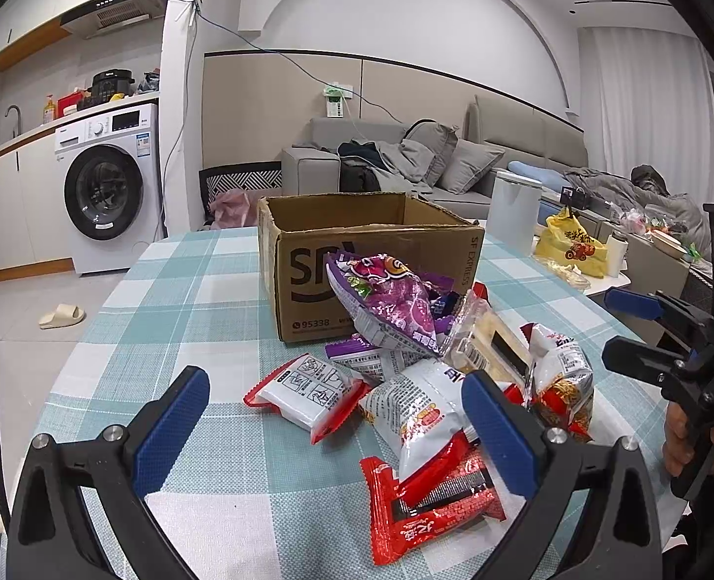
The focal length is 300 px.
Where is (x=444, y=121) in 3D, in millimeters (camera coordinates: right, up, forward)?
(820, 1509, 2349)

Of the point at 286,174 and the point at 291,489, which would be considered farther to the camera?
the point at 286,174

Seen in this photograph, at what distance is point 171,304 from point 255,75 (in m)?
2.22

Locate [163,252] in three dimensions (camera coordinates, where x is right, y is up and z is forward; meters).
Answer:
(-0.404, 0.077, 0.539)

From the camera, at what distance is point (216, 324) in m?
0.35

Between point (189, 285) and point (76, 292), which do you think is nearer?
point (189, 285)

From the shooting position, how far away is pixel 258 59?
67.59 inches

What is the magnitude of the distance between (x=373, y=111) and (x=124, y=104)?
1877mm

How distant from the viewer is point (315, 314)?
0.32m

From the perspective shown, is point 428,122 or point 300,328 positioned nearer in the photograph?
point 300,328

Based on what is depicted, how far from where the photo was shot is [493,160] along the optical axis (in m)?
1.86

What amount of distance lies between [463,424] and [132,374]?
321 mm

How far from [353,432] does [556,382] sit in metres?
0.18

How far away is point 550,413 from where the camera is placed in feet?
0.69

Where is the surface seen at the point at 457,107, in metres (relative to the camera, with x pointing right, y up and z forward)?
(0.958, 1.668, 2.320)

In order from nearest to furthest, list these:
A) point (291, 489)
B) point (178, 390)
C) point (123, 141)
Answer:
point (178, 390)
point (291, 489)
point (123, 141)

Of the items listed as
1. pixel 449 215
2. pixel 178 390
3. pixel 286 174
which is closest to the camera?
pixel 178 390

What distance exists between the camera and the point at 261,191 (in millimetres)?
2215

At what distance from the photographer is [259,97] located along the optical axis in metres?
1.88

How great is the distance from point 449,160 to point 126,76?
2.39m

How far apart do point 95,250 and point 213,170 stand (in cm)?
108.7

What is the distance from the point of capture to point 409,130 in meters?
2.16

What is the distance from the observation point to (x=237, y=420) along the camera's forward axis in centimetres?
23.6
